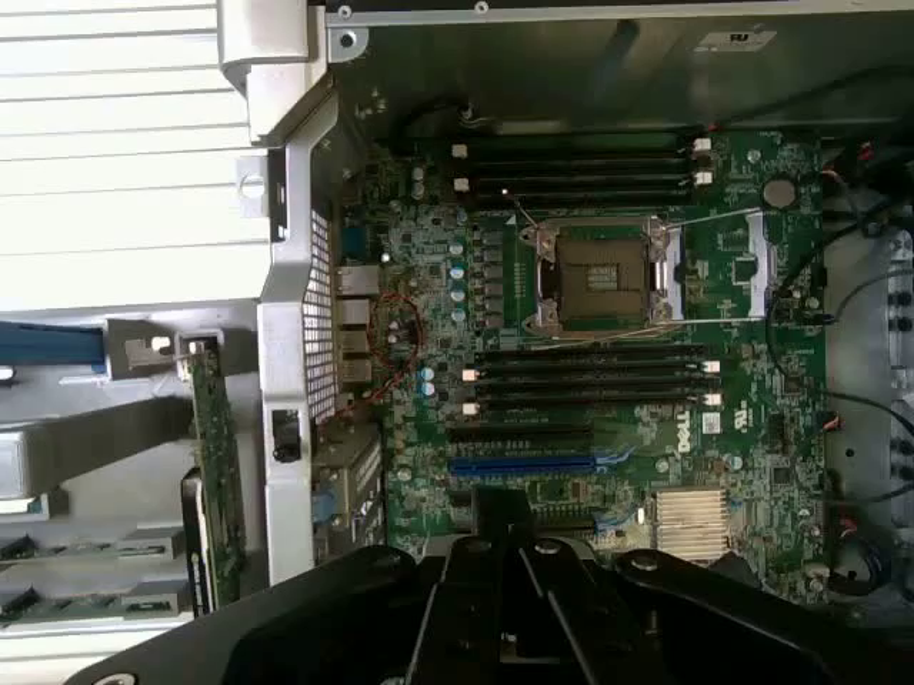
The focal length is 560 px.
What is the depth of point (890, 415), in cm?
37.7
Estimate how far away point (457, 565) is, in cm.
10.2
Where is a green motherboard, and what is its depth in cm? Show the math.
Location: (643, 431)
Endpoints: (373, 375), (824, 365)
Span in the image = √((824 - 373)² + (375 - 365)²) = 451 px
True span ≈ 29.3 cm
Distance from the camera = focal length · true span / span in the image = 560 · 29.3 / 451 = 36.4 cm
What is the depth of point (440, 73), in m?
0.264
